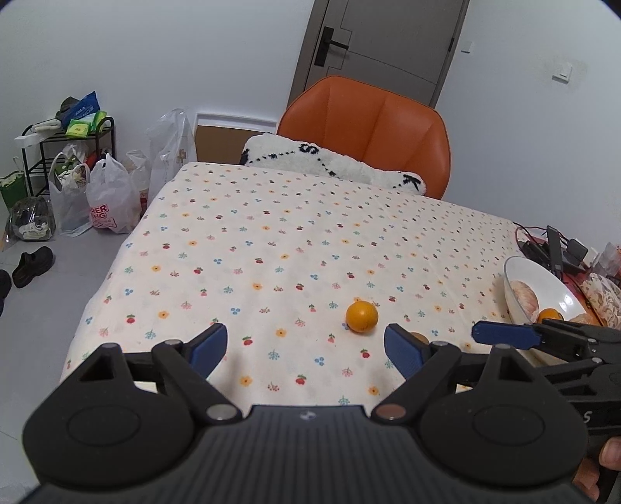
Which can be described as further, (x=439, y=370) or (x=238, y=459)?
(x=439, y=370)

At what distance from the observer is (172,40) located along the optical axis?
1052 mm

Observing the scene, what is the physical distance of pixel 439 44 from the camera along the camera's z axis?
4.030 ft

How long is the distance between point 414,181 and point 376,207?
34.1 cm

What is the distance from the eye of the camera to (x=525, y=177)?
3.053 ft

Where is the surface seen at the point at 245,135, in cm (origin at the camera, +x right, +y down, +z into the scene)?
(-32.8, -66.2, 142.2)

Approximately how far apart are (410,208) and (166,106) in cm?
147.9

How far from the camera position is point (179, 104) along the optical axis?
130.4cm

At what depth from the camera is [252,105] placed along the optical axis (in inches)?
55.23

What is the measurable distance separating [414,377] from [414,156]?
0.754m

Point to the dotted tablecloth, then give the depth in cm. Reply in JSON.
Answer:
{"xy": [272, 248], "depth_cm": 27.8}

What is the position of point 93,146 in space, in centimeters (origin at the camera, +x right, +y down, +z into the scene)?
(-115.8, -61.0, 115.7)

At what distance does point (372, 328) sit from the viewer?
0.220 metres

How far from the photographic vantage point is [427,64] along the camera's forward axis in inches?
51.95

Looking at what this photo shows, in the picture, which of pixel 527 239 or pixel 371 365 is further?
pixel 527 239

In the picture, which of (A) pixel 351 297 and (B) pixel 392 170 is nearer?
(A) pixel 351 297

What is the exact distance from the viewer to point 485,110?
1113 mm

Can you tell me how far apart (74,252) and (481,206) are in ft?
6.555
